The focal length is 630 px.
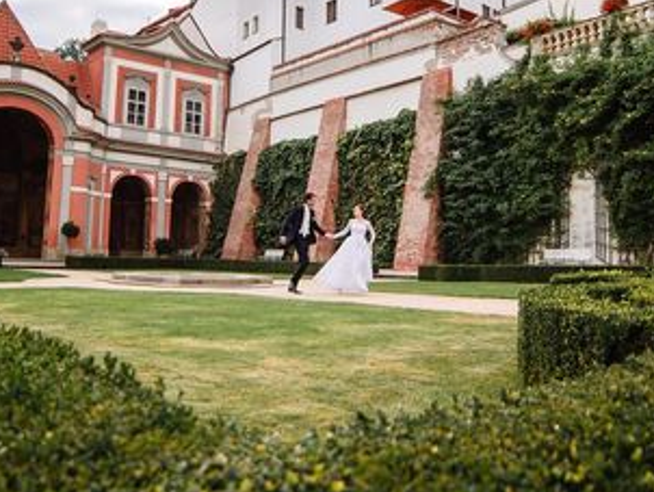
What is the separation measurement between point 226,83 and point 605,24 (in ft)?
70.8

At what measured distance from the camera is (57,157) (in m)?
26.1

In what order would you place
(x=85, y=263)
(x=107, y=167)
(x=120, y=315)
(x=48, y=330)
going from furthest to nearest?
(x=107, y=167), (x=85, y=263), (x=120, y=315), (x=48, y=330)

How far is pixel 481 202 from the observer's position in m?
19.1

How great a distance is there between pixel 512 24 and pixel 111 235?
21.4m

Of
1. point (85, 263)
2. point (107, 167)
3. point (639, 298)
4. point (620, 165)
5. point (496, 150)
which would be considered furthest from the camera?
point (107, 167)

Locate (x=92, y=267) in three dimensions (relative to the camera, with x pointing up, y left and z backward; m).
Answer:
(-0.71, 8.98, -24.02)

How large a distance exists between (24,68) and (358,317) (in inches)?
875

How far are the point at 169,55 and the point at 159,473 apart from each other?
32.4m

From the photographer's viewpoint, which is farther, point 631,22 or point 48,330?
point 631,22

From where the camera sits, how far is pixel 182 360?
532 centimetres

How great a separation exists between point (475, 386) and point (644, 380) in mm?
2121

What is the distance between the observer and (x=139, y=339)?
6325 millimetres

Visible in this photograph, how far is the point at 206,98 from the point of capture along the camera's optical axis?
33.0 m

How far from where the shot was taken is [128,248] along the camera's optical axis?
31.9 meters

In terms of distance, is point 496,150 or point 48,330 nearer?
point 48,330

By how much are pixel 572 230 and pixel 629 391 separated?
15.9m

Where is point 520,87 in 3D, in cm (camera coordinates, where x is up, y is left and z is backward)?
(476, -573, -1845)

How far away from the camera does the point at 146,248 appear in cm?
3135

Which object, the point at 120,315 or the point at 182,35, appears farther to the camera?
the point at 182,35

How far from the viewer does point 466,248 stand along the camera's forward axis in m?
19.6

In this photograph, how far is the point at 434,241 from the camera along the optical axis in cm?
2015

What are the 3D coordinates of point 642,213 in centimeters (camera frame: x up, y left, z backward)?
(89, -762, -1572)
